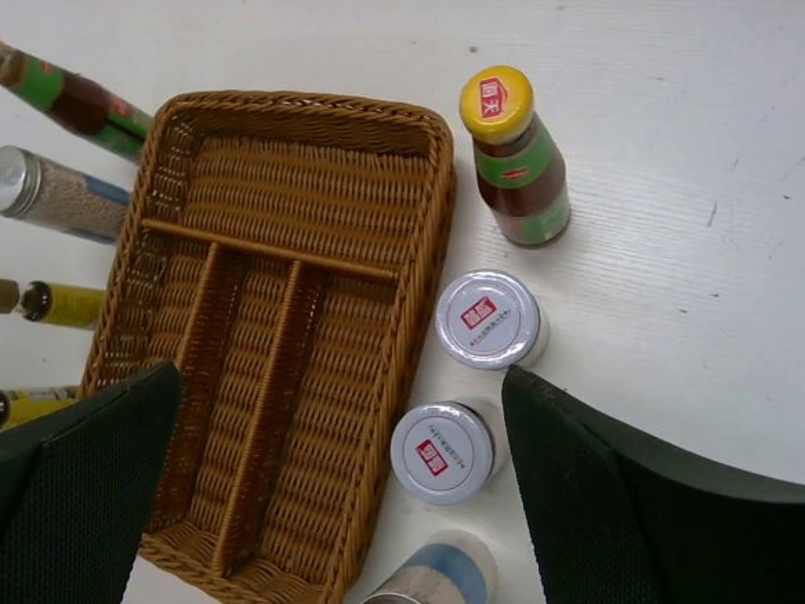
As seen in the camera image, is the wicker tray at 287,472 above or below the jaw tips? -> The wicker tray at 287,472 appears below the jaw tips in the camera image.
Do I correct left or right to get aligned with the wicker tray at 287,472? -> I'd say left.
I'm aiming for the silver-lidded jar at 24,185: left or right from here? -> Hmm, left.
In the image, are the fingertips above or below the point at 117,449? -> The fingertips appear above the point at 117,449 in the image.
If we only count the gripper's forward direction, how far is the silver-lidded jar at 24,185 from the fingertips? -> 263 mm more.
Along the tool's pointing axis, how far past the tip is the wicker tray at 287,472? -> That'd be 102 mm.
